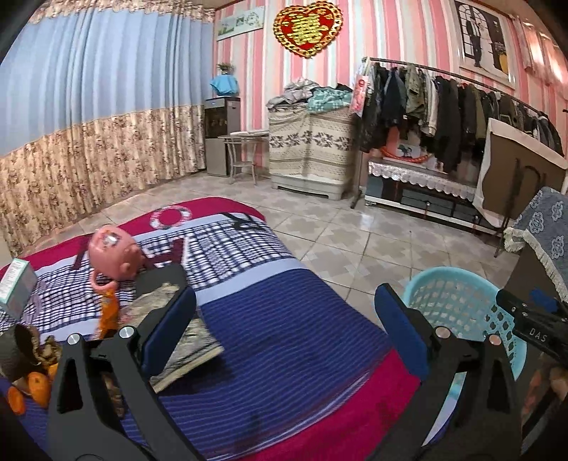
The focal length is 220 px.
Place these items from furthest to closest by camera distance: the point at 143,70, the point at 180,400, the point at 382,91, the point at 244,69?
the point at 244,69 → the point at 143,70 → the point at 382,91 → the point at 180,400

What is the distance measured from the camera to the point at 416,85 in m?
1.11

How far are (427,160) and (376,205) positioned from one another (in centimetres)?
71.6

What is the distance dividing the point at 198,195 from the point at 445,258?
85.35 inches

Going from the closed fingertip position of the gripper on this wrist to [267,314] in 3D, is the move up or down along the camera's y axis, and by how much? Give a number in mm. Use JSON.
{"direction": "down", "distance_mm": 65}

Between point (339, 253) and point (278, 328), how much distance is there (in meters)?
1.07

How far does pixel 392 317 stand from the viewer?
85 mm

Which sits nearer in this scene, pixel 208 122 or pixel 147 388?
pixel 147 388

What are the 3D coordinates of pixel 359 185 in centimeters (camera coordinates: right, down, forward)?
(75.9, -40.2, 208.3)

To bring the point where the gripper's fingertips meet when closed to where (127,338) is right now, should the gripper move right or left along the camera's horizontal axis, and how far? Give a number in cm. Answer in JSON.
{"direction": "left", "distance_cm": 5.6}

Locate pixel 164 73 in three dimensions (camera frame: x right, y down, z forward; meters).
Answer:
(-1.416, -1.808, 1.845)

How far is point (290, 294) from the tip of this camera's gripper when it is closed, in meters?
0.14

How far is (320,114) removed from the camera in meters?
1.67

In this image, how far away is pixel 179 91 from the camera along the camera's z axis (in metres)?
2.12

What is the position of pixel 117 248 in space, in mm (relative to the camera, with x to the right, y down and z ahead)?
(-228, 32, 237)

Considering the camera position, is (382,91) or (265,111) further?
(265,111)

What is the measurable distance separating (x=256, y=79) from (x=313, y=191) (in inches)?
63.71

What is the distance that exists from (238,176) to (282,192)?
798 mm

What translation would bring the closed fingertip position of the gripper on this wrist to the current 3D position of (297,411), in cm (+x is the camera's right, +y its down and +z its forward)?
(1.1, 12.0, 0.2)

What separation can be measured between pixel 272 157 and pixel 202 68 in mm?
1773

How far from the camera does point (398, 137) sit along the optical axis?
179.2 centimetres

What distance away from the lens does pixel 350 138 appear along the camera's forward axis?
1.73m

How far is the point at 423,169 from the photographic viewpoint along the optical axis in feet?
5.54

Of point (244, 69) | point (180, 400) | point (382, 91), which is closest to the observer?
point (180, 400)

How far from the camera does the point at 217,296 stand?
0.25 metres

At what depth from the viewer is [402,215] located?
1.73 meters

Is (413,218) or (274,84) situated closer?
(413,218)
